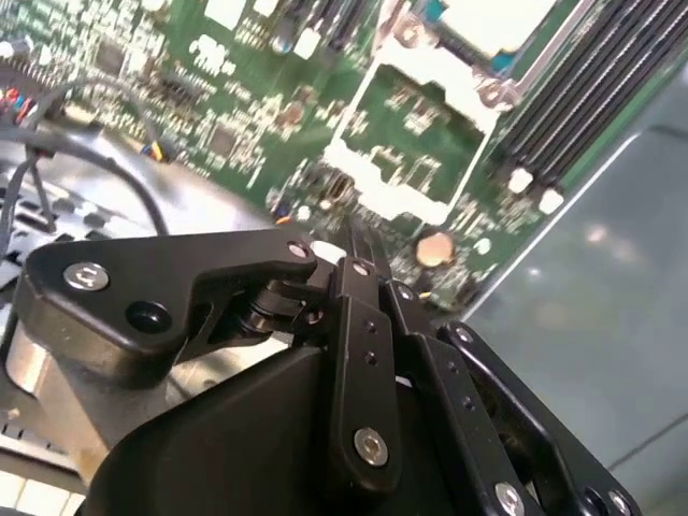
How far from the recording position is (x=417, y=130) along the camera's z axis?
203mm

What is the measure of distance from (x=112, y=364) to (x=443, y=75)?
175 mm

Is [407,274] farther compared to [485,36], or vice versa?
[407,274]

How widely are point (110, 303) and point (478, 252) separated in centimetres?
20.2

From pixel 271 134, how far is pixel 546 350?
16.1 cm

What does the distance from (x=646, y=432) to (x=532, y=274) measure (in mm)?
96

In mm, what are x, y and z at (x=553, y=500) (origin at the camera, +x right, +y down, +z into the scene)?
(42, 48, 83)

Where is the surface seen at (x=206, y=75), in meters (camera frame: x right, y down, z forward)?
(-0.062, -0.082, 0.192)

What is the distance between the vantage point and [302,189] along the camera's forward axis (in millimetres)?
217

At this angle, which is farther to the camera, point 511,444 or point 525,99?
point 525,99

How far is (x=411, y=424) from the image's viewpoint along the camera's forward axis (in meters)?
0.082

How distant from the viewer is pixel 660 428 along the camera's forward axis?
132 mm

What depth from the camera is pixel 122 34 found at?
18.3 cm

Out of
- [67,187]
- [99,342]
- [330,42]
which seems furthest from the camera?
[67,187]

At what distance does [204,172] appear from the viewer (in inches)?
8.39

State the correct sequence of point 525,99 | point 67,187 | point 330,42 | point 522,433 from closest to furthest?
point 522,433
point 330,42
point 525,99
point 67,187

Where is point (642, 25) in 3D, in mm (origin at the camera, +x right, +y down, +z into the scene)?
(129, -100, 181)

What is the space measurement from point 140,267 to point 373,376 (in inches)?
1.83

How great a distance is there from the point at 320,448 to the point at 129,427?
0.028 metres

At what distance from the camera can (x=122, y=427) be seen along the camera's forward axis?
0.200ft

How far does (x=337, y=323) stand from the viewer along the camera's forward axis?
92 mm

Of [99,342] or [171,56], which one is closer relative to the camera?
[99,342]

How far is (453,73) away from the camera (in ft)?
0.610
